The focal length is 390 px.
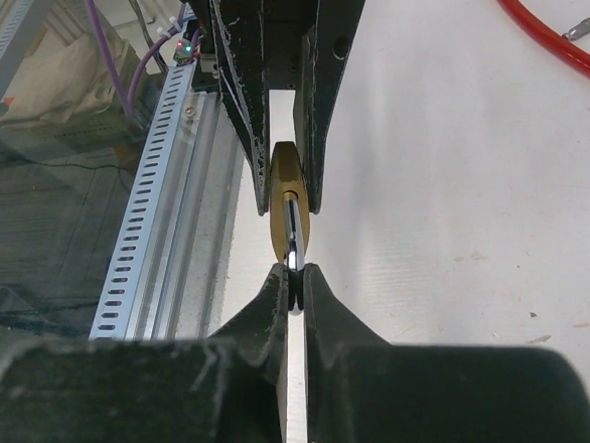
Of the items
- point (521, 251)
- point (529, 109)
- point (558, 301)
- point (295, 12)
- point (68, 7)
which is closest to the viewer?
point (295, 12)

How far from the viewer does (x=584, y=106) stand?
1.047 ft

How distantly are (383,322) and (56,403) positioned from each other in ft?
0.895

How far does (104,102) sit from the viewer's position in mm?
753

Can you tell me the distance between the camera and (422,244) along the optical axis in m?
0.303

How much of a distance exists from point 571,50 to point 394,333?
0.953 ft

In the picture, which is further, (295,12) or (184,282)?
(184,282)

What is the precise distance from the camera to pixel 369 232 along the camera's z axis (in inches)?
12.61

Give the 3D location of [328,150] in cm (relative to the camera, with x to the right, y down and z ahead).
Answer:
(3.2, -6.7, 37.0)

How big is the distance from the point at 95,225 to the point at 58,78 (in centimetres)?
56.7

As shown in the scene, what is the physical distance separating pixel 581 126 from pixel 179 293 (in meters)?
0.364

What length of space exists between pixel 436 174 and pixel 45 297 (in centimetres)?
38.6

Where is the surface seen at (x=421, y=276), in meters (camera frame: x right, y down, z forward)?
(0.095, 0.041, 0.292)

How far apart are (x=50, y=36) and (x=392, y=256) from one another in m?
0.861

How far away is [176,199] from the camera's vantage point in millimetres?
396

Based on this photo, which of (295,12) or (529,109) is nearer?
(295,12)

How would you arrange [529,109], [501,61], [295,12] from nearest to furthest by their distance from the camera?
1. [295,12]
2. [529,109]
3. [501,61]

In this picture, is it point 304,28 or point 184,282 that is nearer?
point 304,28

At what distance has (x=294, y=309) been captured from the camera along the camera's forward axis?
134 millimetres

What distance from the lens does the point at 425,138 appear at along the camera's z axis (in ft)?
1.139

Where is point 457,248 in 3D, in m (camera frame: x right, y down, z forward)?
(0.124, 0.020, 0.294)

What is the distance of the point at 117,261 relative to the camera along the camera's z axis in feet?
1.247

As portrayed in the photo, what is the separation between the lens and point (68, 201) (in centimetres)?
44.0
